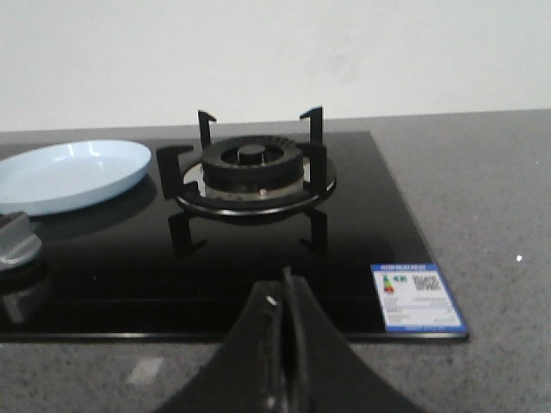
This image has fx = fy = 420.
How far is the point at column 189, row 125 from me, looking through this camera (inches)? 28.7 in
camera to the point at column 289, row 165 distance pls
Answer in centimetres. 42.4 cm
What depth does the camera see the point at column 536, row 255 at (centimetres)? 31.5 cm
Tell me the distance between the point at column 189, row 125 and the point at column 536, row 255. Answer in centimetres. 55.9 cm
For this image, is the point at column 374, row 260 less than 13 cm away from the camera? nope
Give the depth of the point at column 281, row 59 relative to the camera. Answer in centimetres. 67.8 cm
